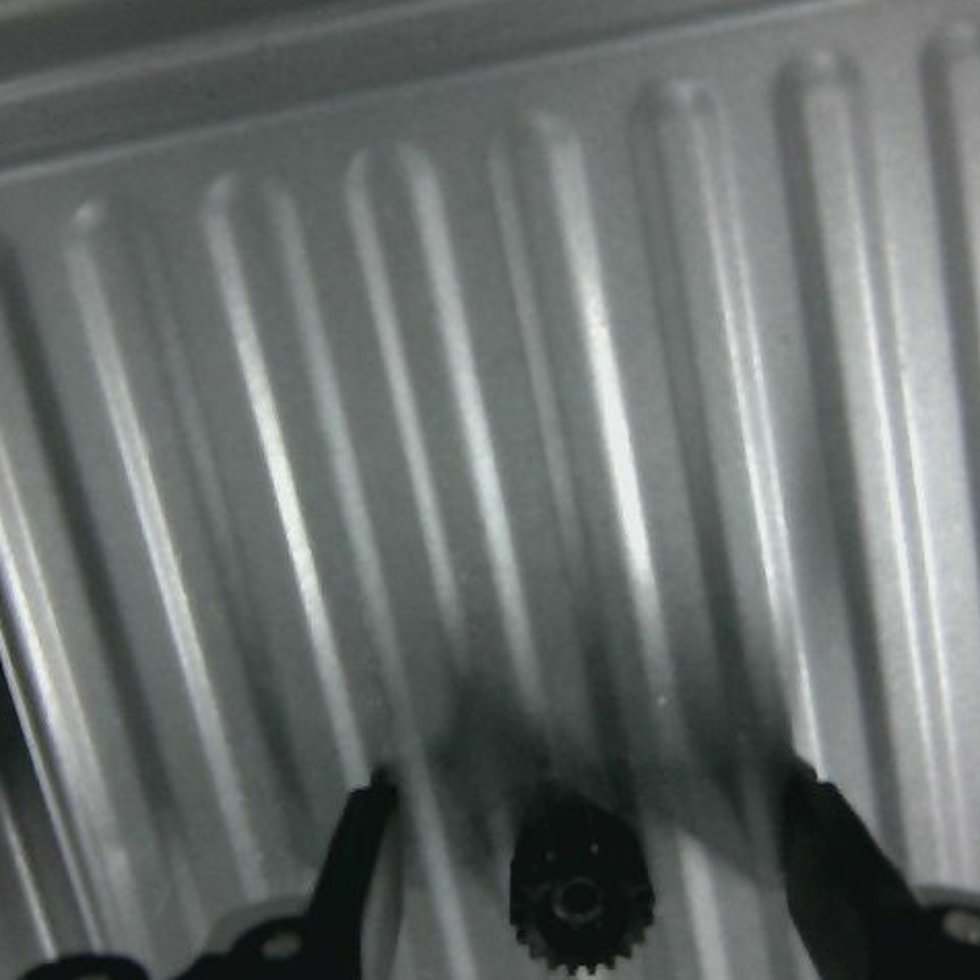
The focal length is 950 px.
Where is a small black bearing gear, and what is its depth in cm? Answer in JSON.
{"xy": [582, 892], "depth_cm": 14.2}
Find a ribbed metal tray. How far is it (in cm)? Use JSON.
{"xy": [485, 393], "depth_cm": 13.9}
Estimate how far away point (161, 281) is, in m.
0.136
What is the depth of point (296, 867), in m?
0.151
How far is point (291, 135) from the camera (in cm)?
13.2
